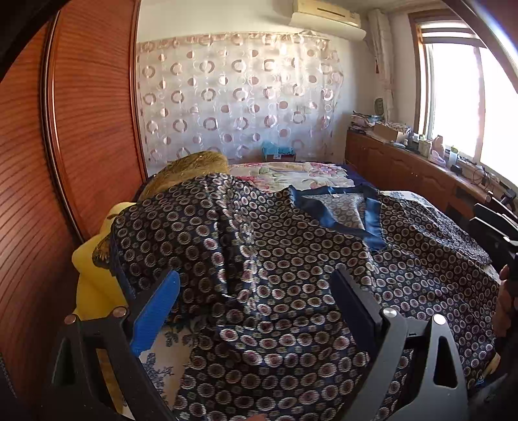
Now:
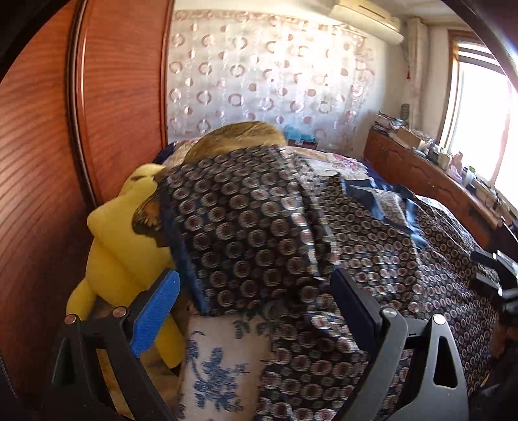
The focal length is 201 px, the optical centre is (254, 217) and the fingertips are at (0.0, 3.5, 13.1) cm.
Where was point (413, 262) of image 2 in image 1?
[362, 267]
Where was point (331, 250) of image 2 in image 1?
[244, 269]
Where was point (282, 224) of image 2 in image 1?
[193, 250]
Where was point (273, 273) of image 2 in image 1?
[188, 292]
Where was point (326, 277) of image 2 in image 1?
[235, 294]
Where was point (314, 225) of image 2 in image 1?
[228, 247]
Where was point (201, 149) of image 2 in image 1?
[154, 186]
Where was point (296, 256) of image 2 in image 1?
[205, 277]
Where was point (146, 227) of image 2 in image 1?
[101, 261]
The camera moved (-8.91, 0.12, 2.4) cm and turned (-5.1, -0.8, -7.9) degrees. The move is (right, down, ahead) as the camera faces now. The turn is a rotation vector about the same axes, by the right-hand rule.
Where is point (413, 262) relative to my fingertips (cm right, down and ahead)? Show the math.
Same point in image 1: (362, 267)
Lens distortion: too large to triangulate
Estimated depth ≈ 21.2 cm
Right of the camera ≈ 22.7 cm
Down from the camera ≈ 6.3 cm
Offset = (right, down, depth) − fingertips = (22.7, 6.3, 21.2) − (0.0, 3.5, 13.1) = (22.7, 2.8, 8.1) cm
Would the fingertips close on that exact spot? no
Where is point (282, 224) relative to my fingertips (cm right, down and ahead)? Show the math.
Same point in image 1: (193, 250)
Lens distortion: small
Without the rotation = (193, 250) rotated by (5.1, 0.8, 7.9) degrees = (194, 223)
Disparity in x = 194 − 282 = -88 px
Pixels from centre = 194 − 254 = -60 px
Depth = (focal length × move right − pixels from centre × move ahead) / disparity = (201 × (-8.91) − (-60) × 2.4) / (-88) = (-1790.91 − (-144)) / (-88) = -1646.91 / (-88) = 18.7 cm
Right of the camera = (x − centre x) × depth / focal length = (282 − 254) × 18.7 / 201 = 2.6 cm
Down from the camera = (y − centre y) × depth / focal length = (224 − 217) × 18.7 / 201 = 0.7 cm
Offset = (right, down, depth) − fingertips = (2.6, 0.7, 18.7) − (0.0, 3.5, 13.1) = (2.6, -2.8, 5.6) cm
Would the fingertips close on that exact spot? no
